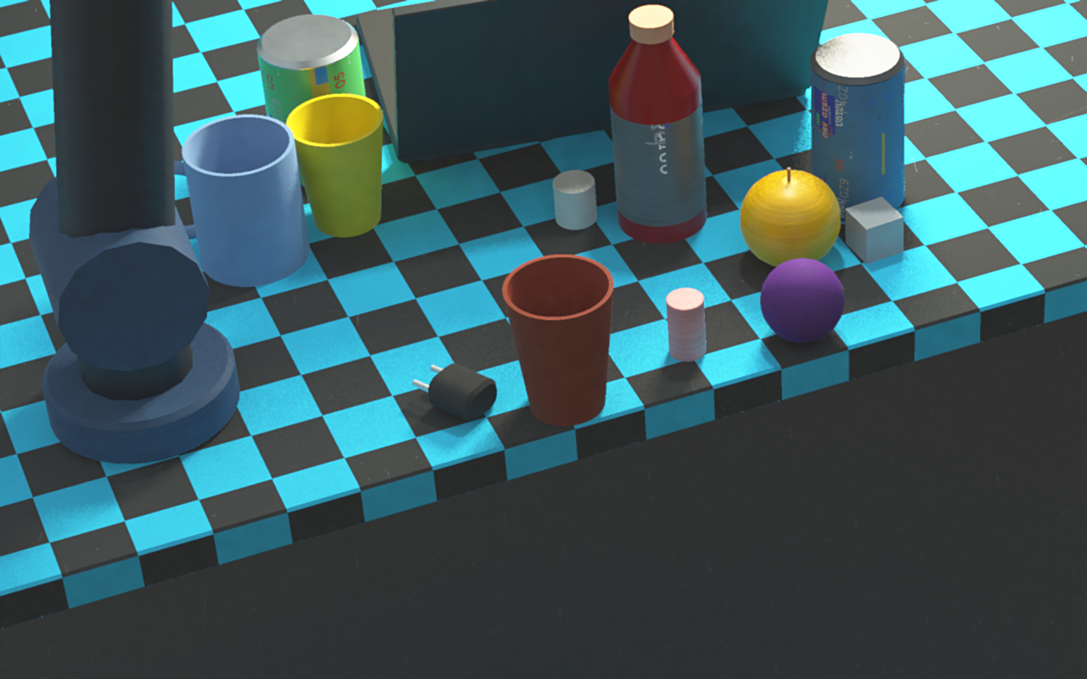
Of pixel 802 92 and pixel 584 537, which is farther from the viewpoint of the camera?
pixel 584 537

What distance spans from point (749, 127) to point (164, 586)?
3.766 ft

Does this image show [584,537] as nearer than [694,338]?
No

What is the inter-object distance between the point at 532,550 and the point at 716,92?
3.325 feet

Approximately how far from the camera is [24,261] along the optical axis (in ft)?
7.00

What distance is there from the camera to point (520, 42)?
2.08 m

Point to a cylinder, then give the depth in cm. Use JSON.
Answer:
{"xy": [575, 199], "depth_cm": 209.9}

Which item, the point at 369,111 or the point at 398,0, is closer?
the point at 369,111

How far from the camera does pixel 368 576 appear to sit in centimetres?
310.8

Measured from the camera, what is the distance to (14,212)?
2186mm

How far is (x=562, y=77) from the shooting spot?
7.016 ft

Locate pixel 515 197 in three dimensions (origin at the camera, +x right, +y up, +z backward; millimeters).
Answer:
(-21, 104, -2154)

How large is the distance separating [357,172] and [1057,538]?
4.061ft

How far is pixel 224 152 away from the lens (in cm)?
210.5

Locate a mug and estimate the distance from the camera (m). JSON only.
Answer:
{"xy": [245, 199], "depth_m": 2.043}

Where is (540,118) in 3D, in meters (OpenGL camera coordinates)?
(-0.002, 0.164, -2.184)

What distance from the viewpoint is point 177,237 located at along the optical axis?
6.158 ft

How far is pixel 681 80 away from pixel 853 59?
0.12 metres

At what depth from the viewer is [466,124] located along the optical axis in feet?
7.12
